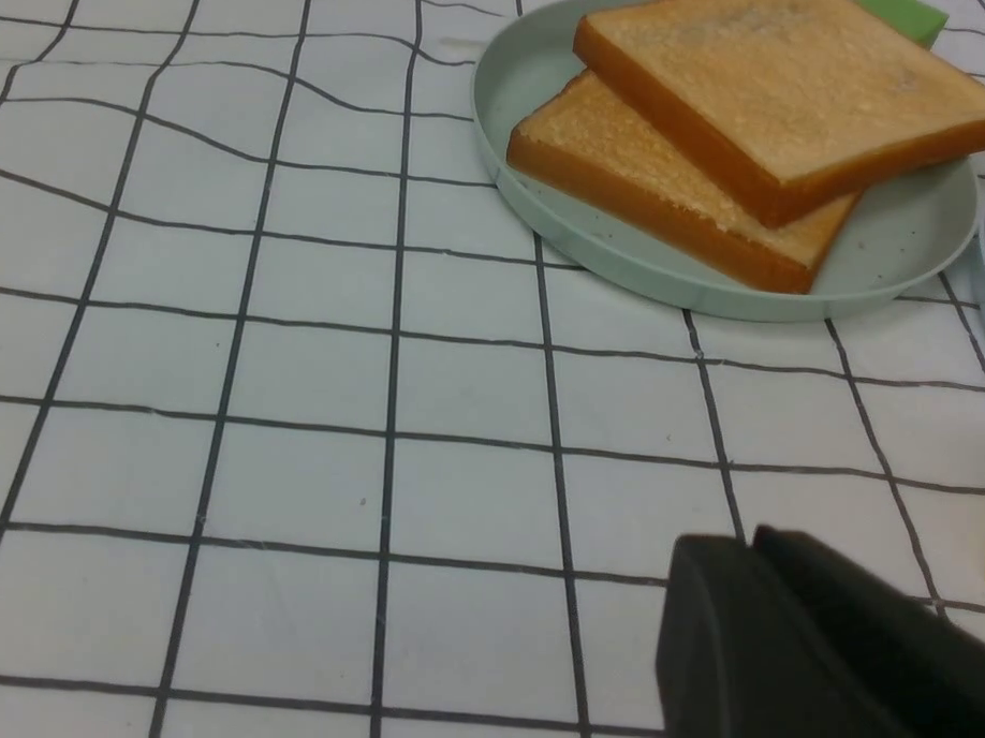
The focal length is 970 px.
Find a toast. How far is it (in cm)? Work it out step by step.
Pixel: (587, 146)
Opposite edges: (530, 115), (827, 250)
Apparent size = √((827 - 530)² + (250 - 115)²) = 326 px
Actual size ≈ 11.1 cm
Depth = focal length · actual size / apparent size = 970 · 11.1 / 326 = 33.0 cm
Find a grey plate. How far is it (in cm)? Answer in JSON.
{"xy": [911, 226], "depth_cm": 35.8}
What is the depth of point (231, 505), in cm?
25.5
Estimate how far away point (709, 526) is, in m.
0.266
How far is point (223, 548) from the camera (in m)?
0.246
